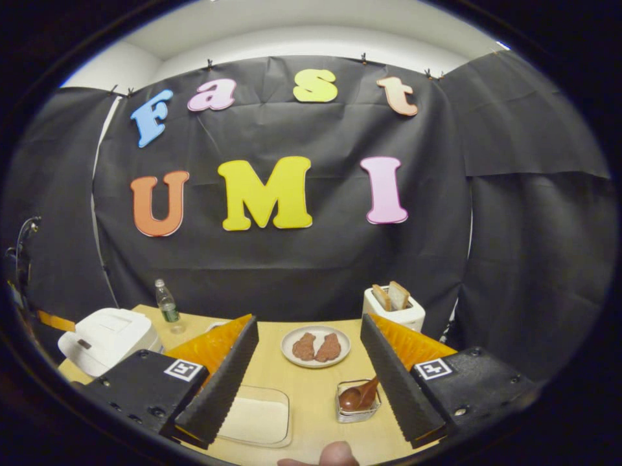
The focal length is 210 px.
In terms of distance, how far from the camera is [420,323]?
427mm

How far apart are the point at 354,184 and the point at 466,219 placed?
1.957 feet

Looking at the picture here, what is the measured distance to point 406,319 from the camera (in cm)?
42.5

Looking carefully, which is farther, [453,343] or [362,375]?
[453,343]

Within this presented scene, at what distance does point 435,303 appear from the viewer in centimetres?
83.8

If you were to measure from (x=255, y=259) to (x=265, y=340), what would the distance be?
1.170 ft

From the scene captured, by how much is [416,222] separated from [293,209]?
0.517 m

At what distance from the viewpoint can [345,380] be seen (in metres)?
0.382

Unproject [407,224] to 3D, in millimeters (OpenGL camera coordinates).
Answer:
(406, 43, -810)

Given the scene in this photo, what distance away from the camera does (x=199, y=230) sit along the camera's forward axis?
75.7 centimetres

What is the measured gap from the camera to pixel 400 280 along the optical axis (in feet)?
2.718

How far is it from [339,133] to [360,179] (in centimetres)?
24.2

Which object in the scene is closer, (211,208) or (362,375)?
(362,375)

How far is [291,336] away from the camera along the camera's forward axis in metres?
0.577

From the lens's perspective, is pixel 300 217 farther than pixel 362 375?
Yes

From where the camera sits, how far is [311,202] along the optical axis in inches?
31.00

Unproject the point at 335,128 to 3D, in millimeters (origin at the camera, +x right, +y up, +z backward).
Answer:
(106, 493, -763)
